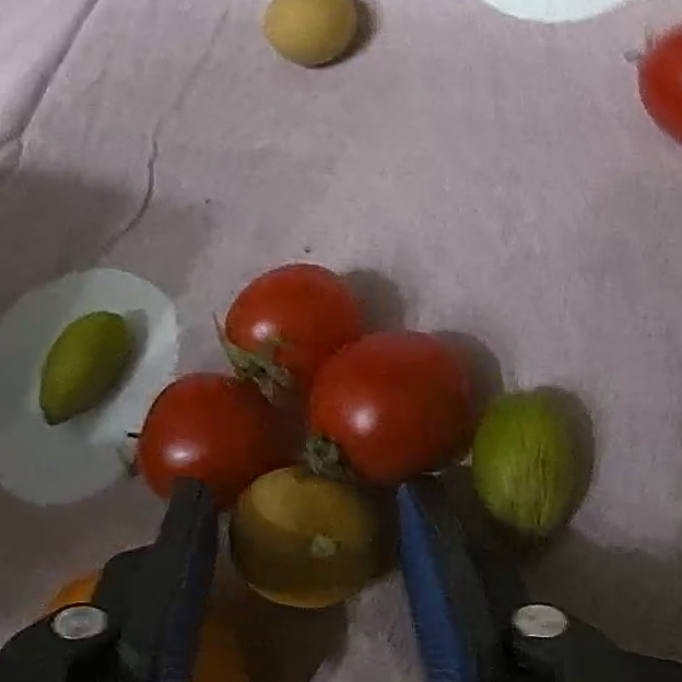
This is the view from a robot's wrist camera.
Operator: Moving straight at a fixed speed, which of the brownish-yellow round fruit near [304, 542] or the tan round fruit near [312, 23] would take the camera more seconds to touch?
Robot: the tan round fruit
Operator: If you widened the canvas to add room next to the tan round fruit near [312, 23] on the side away from the green oval fruit near [530, 460], which edge would you extend, right or left?
Robot: left
Operator: Pushing a blind up over this picture from the bottom, which disappears first: the tan round fruit near [312, 23] or the green oval fruit near [530, 460]?
Robot: the green oval fruit
Operator: To bring the green oval fruit near [530, 460] to the middle of the view, should the image content be dragged right or left?
Robot: left
Operator: Pulling a blind down over this picture from the top, which disappears first: the tan round fruit near [312, 23] or the brownish-yellow round fruit near [304, 542]?
Robot: the tan round fruit
